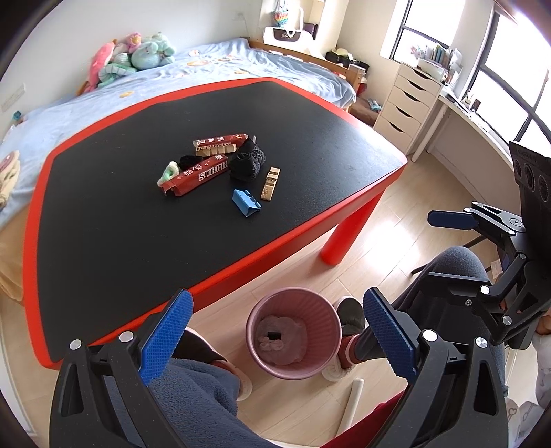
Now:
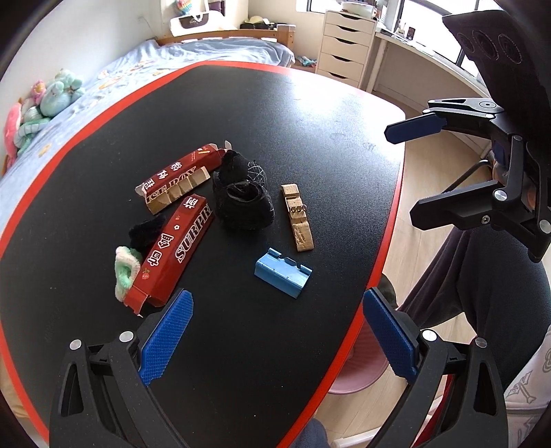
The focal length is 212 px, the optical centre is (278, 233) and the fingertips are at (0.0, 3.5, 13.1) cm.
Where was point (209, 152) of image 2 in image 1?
[241, 138]
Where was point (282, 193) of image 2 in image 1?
[269, 170]
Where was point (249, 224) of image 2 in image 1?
[242, 177]
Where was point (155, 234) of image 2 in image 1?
[193, 163]
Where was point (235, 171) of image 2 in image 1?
[245, 147]
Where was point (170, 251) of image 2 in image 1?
[197, 172]
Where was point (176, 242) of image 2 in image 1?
[202, 170]
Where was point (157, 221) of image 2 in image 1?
[197, 158]
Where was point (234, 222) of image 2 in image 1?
[235, 173]
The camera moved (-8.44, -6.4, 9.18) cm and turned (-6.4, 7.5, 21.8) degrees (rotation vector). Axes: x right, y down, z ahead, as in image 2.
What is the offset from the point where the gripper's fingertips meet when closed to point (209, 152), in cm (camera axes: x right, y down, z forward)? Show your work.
Match in image 1: (241, 138)
Lens distortion: too large to triangulate
Depth ≈ 17.2 cm
Right of the camera ≈ -6.1 cm
Down from the camera ≈ -7.2 cm
From the fingertips = (right, down, depth) − fingertips = (-6.1, -7.2, 17.2) − (0.0, 3.5, 13.1) = (-6.1, -10.7, 4.1) cm
Between the fingers? no
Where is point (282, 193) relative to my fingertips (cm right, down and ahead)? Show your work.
Match in image 1: (269, 170)
Lens distortion: small
With the camera's turn undone = (269, 170) rotated by (6.4, -7.5, -21.8) degrees = (212, 156)
Disparity in x = 212 − 282 = -70 px
Pixels from centre = 212 − 278 = -66 px
Depth = (focal length × move right − pixels from centre × move ahead) / disparity = (212 × (-8.44) − (-66) × 9.18) / (-70) = (-1789.28 − (-605.88)) / (-70) = -1183.4 / (-70) = 16.9 cm
Right of the camera = (x − centre x) × depth / focal length = (282 − 278) × 16.9 / 212 = 0.3 cm
Down from the camera = (y − centre y) × depth / focal length = (193 − 233) × 16.9 / 212 = -3.2 cm
From the fingertips = (right, down, depth) − fingertips = (0.3, -3.2, 16.9) − (0.0, 3.5, 13.1) = (0.3, -6.7, 3.8) cm
Between the fingers? no
